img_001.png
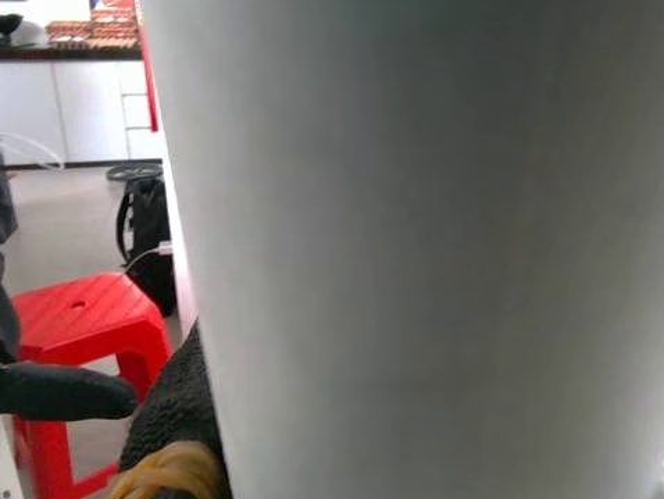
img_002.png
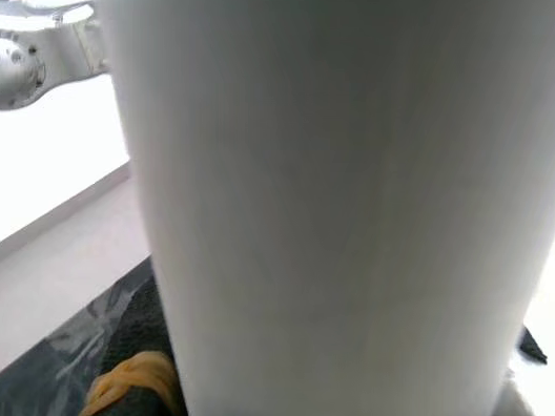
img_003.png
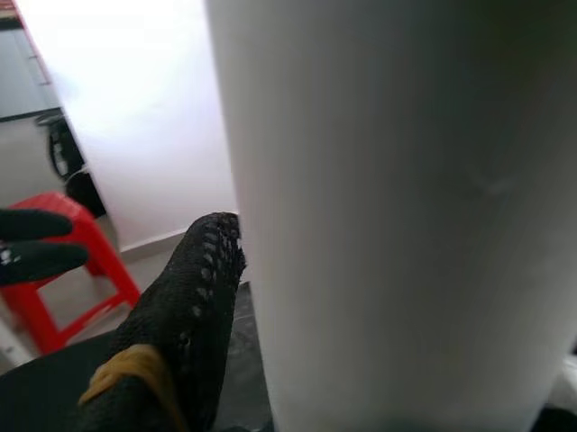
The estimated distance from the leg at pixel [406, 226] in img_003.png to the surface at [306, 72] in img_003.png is 24 mm.
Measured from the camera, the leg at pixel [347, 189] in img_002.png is 51 mm away.
